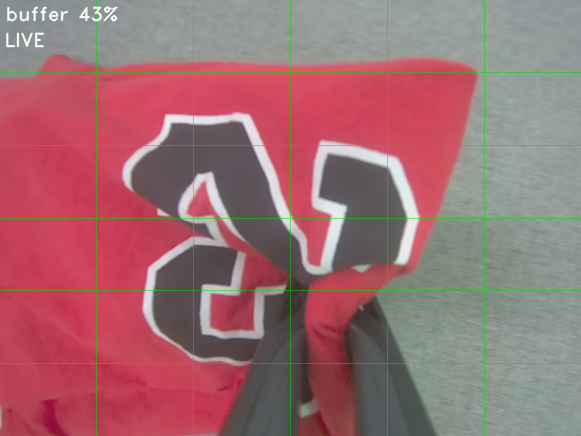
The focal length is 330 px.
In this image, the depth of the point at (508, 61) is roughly 6.6 in.
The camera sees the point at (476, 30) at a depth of 6.7 in.
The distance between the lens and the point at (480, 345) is 6.1 in.
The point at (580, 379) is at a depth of 5.9 in.
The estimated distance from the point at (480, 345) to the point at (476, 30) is 6.6 in.
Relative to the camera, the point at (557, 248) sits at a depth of 6.1 in.
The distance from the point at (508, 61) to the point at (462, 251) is 4.3 in.
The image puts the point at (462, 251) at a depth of 6.2 in.
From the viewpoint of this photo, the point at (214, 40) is 6.9 in away.
